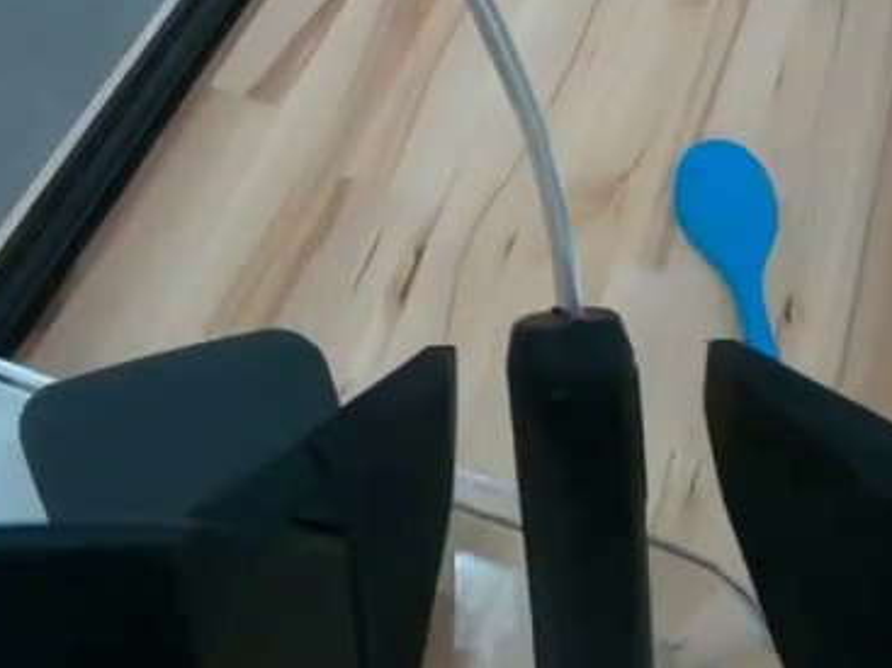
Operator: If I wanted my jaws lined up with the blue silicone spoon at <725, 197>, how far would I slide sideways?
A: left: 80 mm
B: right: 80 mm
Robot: B
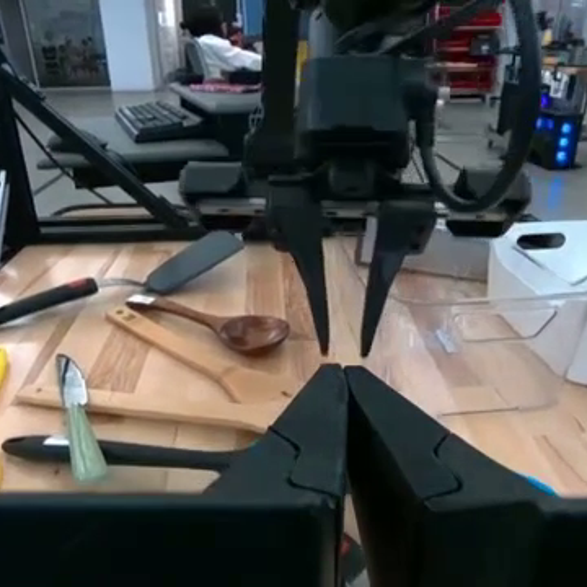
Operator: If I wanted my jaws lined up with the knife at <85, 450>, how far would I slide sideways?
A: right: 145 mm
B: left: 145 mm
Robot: B
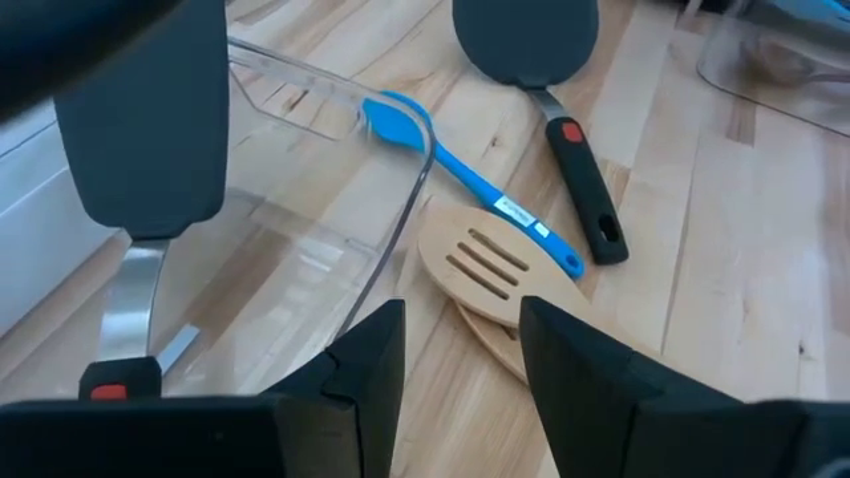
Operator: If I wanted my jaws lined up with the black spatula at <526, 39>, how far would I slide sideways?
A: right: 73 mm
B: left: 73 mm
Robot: A
